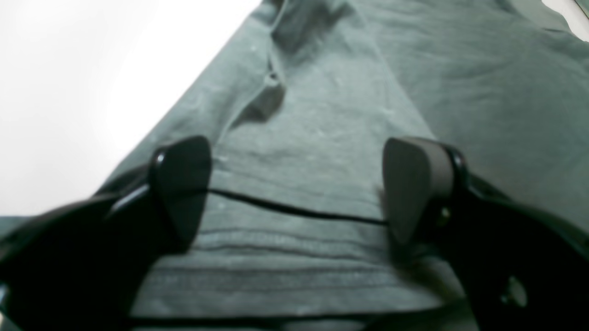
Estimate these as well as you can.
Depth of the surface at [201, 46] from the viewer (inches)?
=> approximately 6.3 inches
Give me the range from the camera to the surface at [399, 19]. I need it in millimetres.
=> approximately 216 millimetres
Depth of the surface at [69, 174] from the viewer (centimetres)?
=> approximately 10.9 centimetres
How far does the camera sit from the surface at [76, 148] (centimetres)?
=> approximately 11.5 centimetres
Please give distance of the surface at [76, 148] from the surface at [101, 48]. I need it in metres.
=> approximately 0.068 metres
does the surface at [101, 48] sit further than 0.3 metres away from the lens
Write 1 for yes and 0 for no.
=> 0
